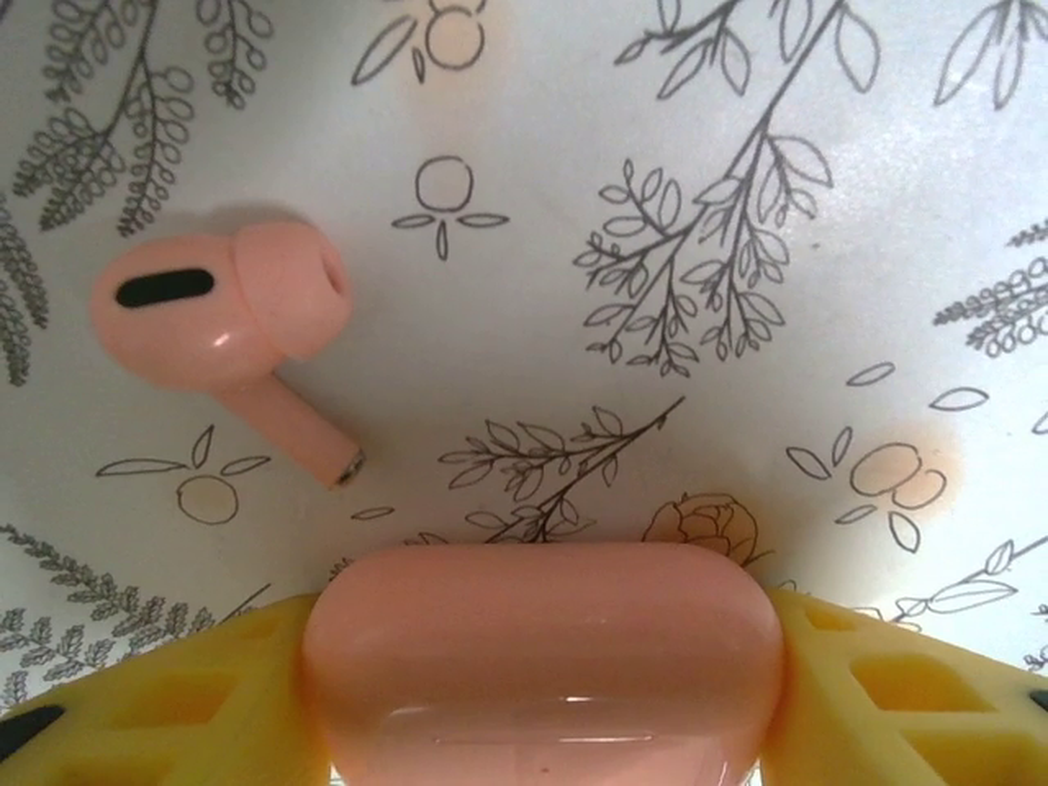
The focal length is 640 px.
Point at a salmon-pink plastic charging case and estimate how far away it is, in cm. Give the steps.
Location: (609, 664)
Edge pixels: (305, 664), (780, 664)
Apparent size = 780 - 305 = 475 px
Physical size ≈ 5.3 cm
Depth = focal length · physical size / apparent size = 640 · 5.3 / 475 = 7.1 cm
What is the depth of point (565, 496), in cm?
8.3
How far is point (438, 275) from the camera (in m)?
0.068
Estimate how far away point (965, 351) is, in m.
0.072
